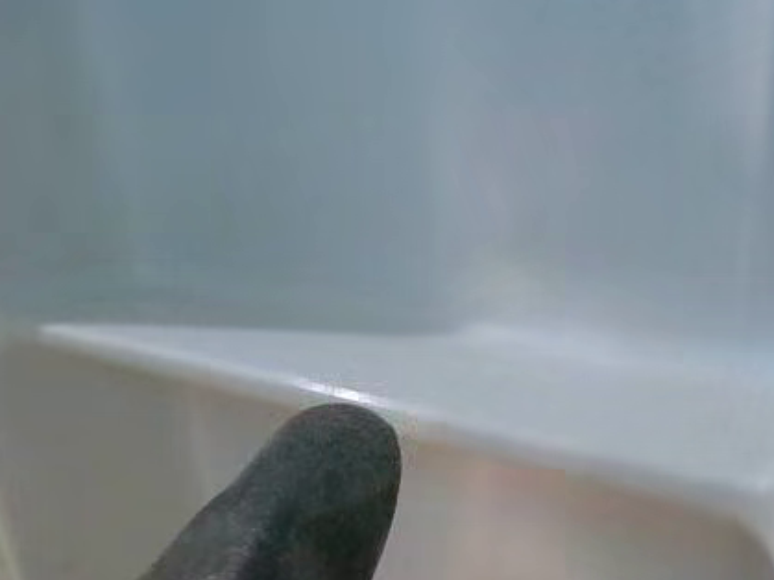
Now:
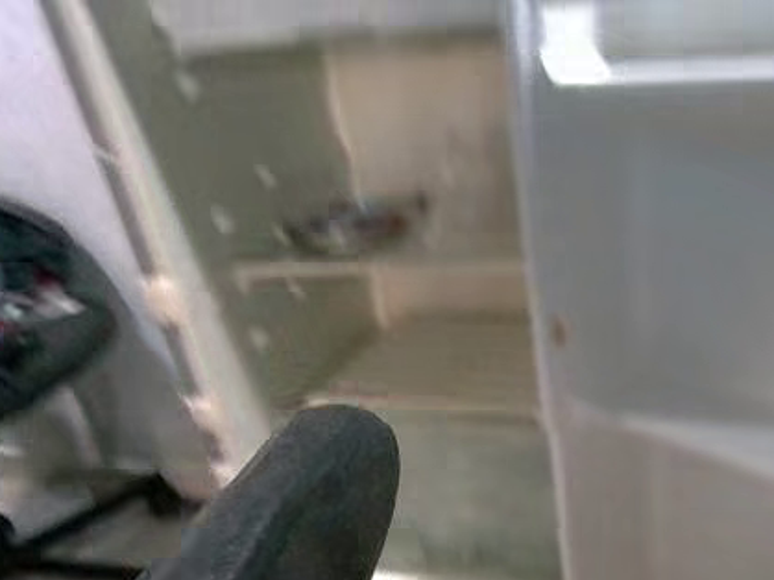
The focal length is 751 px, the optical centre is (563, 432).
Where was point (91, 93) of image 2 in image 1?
out of view
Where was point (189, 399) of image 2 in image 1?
out of view
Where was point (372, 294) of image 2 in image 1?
out of view
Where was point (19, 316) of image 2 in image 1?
out of view
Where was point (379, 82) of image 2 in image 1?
out of view
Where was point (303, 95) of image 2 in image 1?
out of view
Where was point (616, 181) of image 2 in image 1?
out of view
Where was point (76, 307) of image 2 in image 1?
out of view
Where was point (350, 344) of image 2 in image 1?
out of view
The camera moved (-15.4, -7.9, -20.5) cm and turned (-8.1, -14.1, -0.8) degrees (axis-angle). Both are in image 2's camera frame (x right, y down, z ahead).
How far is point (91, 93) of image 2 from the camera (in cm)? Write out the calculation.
In image 1: out of view, so can't triangulate
Depth by eye ≈ 62.4 cm
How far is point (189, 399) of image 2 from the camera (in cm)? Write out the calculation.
In image 1: out of view, so can't triangulate
Depth by eye ≈ 76.6 cm
